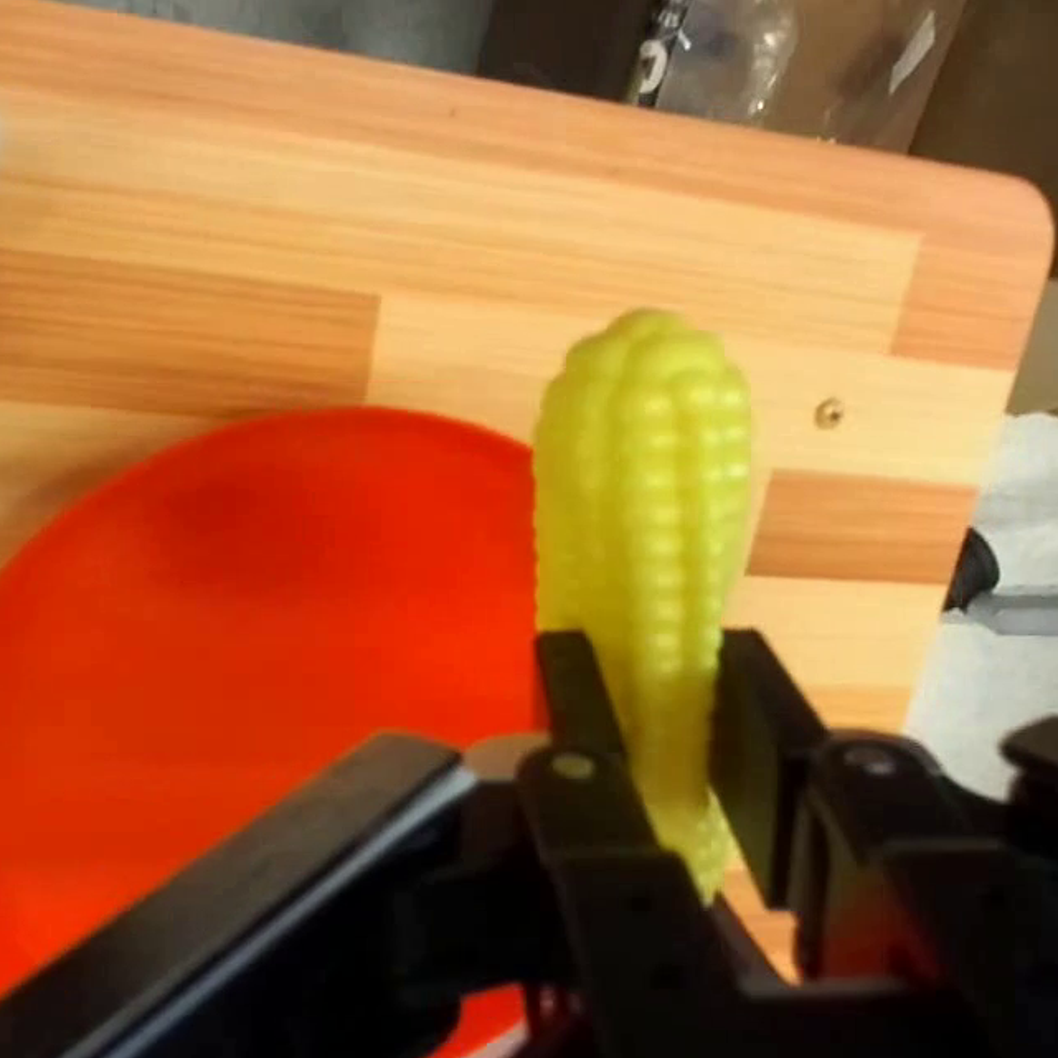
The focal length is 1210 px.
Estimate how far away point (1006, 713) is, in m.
1.10
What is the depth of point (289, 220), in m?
0.25
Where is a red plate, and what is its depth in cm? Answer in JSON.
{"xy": [266, 608], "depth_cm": 28.0}
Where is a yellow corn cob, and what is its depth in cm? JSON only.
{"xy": [647, 413], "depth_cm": 16.0}
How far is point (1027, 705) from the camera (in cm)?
110.4
